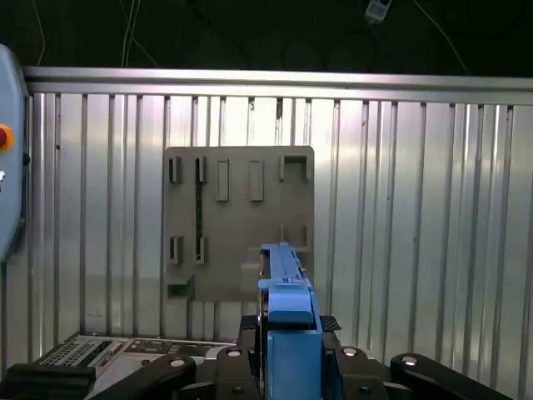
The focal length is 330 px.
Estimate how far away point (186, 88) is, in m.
0.464
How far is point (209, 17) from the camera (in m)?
1.174
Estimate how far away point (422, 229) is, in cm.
46.2
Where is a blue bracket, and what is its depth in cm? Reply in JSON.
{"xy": [295, 331], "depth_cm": 12.9}
